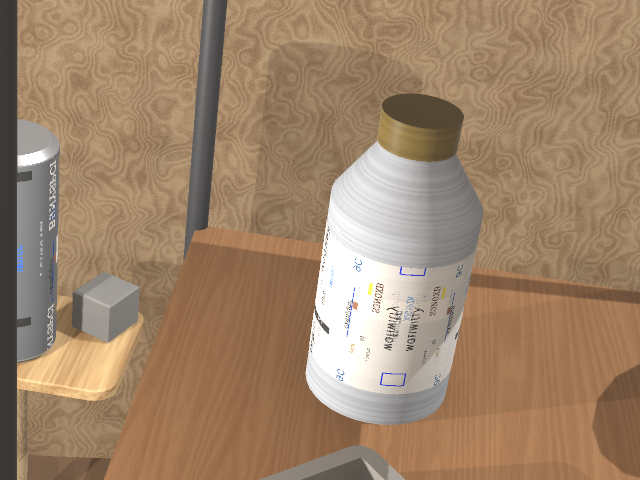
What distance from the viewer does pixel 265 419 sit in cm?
49.4

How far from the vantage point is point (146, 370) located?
0.512 m

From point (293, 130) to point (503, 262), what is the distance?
25.1cm

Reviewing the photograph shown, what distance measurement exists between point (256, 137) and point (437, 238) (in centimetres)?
70.2

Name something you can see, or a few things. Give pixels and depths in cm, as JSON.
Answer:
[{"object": "bottle", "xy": [395, 268], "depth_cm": 46.4}]

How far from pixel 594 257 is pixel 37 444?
0.590m

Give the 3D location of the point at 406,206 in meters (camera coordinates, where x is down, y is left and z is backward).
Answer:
(-0.012, -0.031, -0.459)

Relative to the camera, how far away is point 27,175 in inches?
26.53

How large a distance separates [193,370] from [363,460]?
9.2 centimetres

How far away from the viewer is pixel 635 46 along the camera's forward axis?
1.133 metres

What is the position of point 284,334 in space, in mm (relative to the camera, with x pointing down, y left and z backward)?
(40, 15, -545)

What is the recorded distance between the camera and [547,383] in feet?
1.763

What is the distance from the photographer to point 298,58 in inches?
43.82

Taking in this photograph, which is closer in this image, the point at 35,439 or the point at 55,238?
the point at 55,238

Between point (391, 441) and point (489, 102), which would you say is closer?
point (391, 441)

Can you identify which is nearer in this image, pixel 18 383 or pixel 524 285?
pixel 524 285

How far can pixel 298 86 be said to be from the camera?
44.36 inches

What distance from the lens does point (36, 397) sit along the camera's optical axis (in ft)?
4.184
